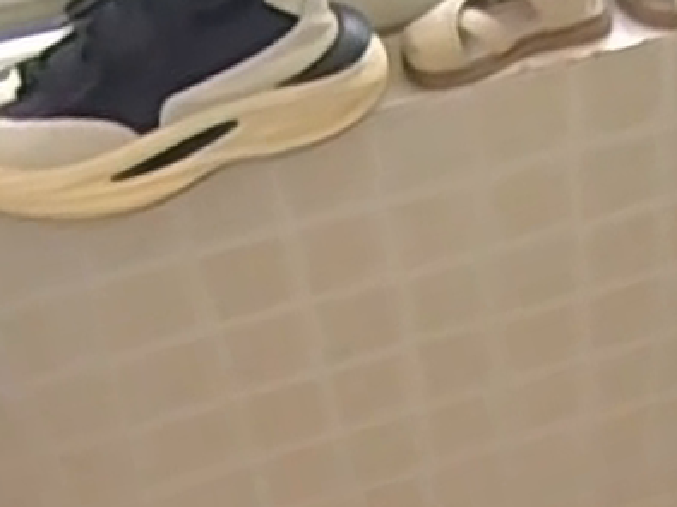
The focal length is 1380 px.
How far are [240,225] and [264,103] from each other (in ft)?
0.411

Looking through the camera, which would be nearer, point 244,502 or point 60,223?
point 60,223

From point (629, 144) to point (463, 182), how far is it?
0.132 m

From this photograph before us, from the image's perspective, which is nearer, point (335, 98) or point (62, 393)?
point (335, 98)

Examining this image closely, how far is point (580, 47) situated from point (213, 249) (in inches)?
12.07

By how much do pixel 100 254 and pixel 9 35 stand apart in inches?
6.51

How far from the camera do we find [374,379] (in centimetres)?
115.0

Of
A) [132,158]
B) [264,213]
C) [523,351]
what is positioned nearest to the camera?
[132,158]

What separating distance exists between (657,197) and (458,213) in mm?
163

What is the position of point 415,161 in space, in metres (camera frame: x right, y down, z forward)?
(0.058, -0.068, 1.029)

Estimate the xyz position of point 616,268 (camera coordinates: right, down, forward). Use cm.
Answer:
(22.7, 1.1, 111.4)

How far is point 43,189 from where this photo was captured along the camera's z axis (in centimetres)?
93.2

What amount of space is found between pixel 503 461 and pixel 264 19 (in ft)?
1.637

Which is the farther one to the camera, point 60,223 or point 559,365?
point 559,365

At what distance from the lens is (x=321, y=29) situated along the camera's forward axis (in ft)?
3.095

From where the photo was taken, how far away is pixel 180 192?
0.949m

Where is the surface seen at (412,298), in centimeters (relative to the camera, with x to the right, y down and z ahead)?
(5.9, 3.6, 110.3)

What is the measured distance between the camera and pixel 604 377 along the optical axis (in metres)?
1.181

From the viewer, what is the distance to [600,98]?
1.021 metres

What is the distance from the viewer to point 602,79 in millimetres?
1012

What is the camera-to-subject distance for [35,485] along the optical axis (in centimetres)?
111.2

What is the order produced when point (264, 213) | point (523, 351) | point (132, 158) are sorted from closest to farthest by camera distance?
point (132, 158)
point (264, 213)
point (523, 351)

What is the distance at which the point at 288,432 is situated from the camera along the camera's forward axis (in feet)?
3.812
